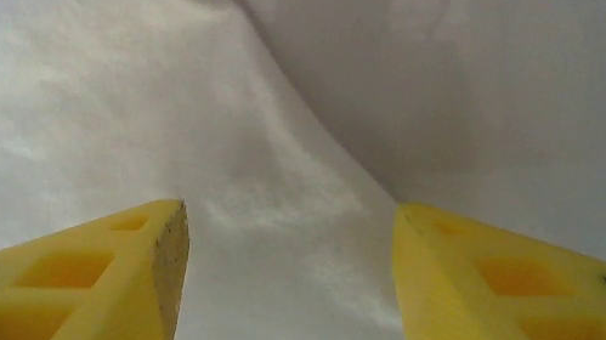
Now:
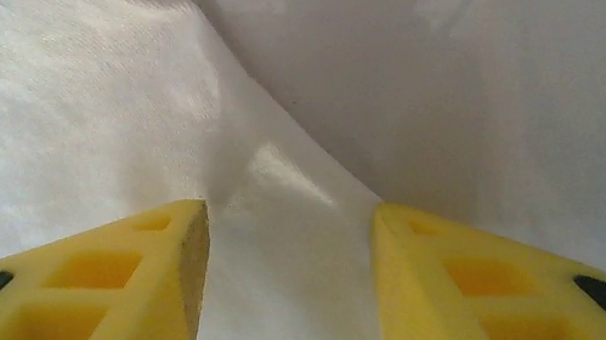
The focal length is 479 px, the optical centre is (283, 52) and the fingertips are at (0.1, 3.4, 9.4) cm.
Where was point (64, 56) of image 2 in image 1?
[119, 51]
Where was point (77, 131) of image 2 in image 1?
[120, 123]
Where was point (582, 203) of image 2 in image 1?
[566, 200]
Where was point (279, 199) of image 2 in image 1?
[301, 192]
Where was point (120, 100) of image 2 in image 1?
[162, 94]
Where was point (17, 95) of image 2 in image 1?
[71, 86]
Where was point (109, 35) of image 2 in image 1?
[162, 33]
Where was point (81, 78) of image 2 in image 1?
[130, 72]
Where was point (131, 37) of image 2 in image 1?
[181, 35]
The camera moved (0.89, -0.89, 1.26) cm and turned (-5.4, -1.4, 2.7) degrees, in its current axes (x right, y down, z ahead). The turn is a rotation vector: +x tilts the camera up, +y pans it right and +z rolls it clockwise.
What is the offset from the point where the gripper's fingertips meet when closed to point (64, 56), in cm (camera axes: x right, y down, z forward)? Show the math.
Same point in image 1: (119, 51)
Lens distortion: small
With the camera's turn undone = (119, 51) rotated by (5.4, 1.4, -2.7) degrees = (130, 13)
Disparity in x = 130 - 64 = 66 px
Pixels from centre = 130 - 283 = -153 px
Depth = (focal length · move right - pixels from centre · move ahead) / disparity = (479 · 0.89 - (-153) · 1.26) / 66 = (426.31 - (-192.78)) / 66 = 619.09 / 66 = 9.4 cm
Right of the camera = (x - centre x) · depth / focal length = (64 - 283) · 9.4 / 479 = -4.3 cm
Down from the camera = (y - centre y) · depth / focal length = (56 - 52) · 9.4 / 479 = 0.1 cm
From the fingertips = (right, down, depth) - fingertips = (-4.3, 0.1, 9.4) - (0.1, 3.4, 9.4) = (-4.4, -3.3, 0.0) cm
Between the fingers? no
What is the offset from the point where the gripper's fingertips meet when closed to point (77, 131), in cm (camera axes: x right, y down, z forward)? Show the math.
Same point in image 1: (120, 123)
Lens distortion: small
With the camera's turn undone = (120, 123) rotated by (5.4, 1.4, -2.7) degrees = (137, 84)
Disparity in x = 137 - 77 = 60 px
Pixels from centre = 137 - 283 = -146 px
Depth = (focal length · move right - pixels from centre · move ahead) / disparity = (479 · 0.89 - (-146) · 1.26) / 60 = (426.31 - (-183.96)) / 60 = 610.27 / 60 = 10.2 cm
Right of the camera = (x - centre x) · depth / focal length = (77 - 283) · 10.2 / 479 = -4.4 cm
Down from the camera = (y - centre y) · depth / focal length = (131 - 52) · 10.2 / 479 = 1.7 cm
From the fingertips = (right, down, depth) - fingertips = (-4.4, 1.7, 10.2) - (0.1, 3.4, 9.4) = (-4.5, -1.7, 0.8) cm
Between the fingers? maybe
